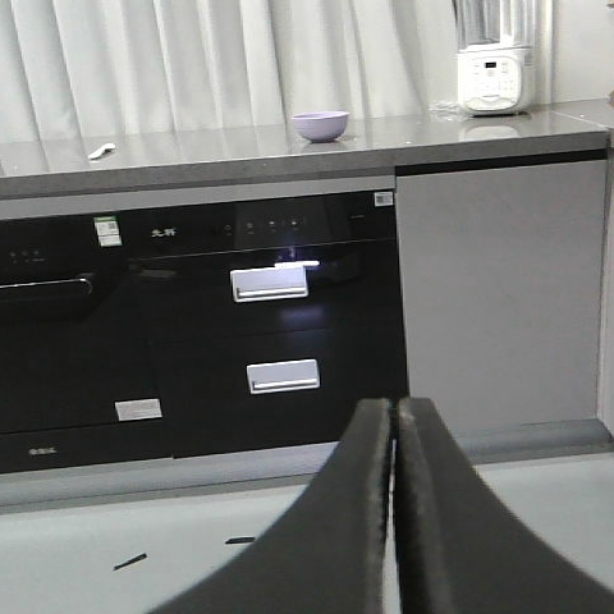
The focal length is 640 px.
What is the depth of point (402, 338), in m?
1.499
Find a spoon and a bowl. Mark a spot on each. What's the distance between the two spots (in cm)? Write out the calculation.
Spoon: at (100, 151), depth ≈ 149.6 cm
Bowl: at (320, 124), depth ≈ 141.4 cm
Difference in the image plane ≈ 52.3 cm
Depth difference = 149.6 − 141.4 = 8.2 cm
Total distance = √(difference in the image plane² + depth difference²) = √(52.3² + 8.2²) = 52.9 cm
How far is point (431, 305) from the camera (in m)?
1.467
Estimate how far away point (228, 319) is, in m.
1.452
